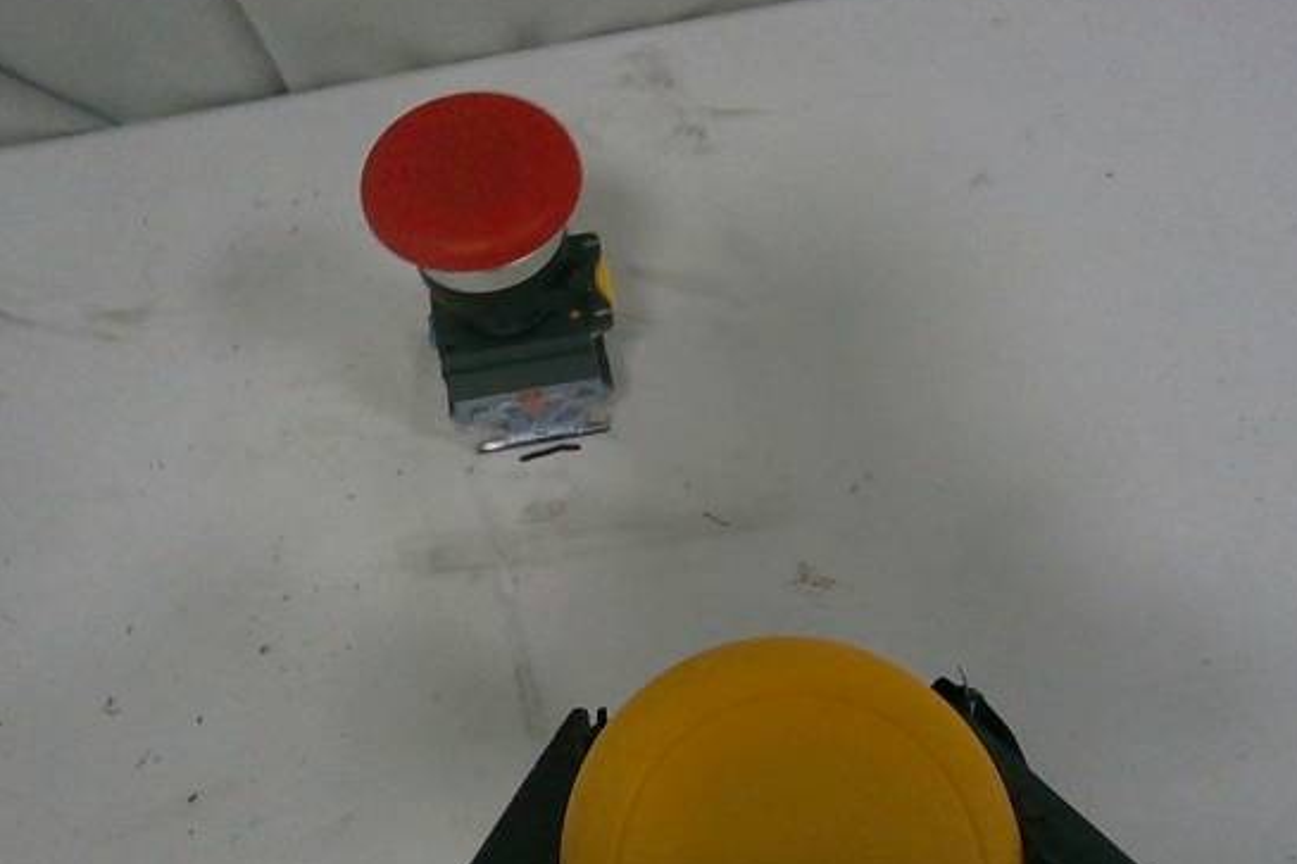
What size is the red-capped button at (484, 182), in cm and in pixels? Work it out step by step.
True size ≈ 3.8 cm
Endpoints: (362, 182), (579, 182)
Size in the image = 579 − 362 = 217 px
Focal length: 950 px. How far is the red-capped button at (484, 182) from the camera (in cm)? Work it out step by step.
Distance from the camera = focal length × true size ÷ size in the image = 950 × 3.8 ÷ 217 = 16.6 cm
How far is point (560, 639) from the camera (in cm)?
20.8
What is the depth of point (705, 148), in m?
0.26
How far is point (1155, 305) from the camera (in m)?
0.23
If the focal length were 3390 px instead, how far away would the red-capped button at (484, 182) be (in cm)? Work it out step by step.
Distance from the camera = focal length × true size ÷ size in the image = 3390 × 3.8 ÷ 217 = 59.4 cm
